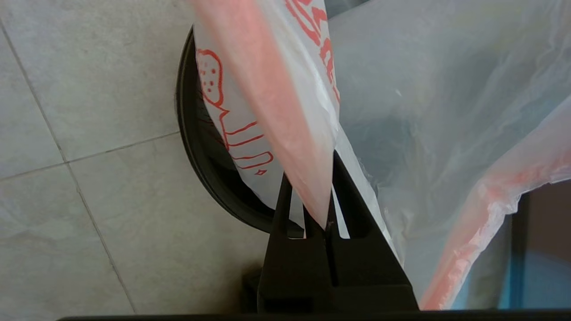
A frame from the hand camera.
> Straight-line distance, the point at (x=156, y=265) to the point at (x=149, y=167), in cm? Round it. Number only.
17
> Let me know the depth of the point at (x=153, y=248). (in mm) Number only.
482
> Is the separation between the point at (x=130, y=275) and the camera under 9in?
no
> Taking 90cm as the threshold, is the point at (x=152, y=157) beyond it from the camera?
no
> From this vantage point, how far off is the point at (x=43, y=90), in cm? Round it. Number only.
38
